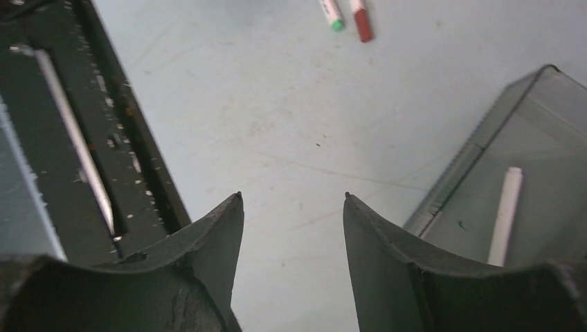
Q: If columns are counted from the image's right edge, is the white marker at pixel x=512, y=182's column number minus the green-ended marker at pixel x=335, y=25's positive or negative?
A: negative
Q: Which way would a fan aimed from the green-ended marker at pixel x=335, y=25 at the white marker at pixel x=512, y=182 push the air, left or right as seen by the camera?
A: right
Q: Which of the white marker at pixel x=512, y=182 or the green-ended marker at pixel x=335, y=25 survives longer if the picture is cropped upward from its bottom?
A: the green-ended marker
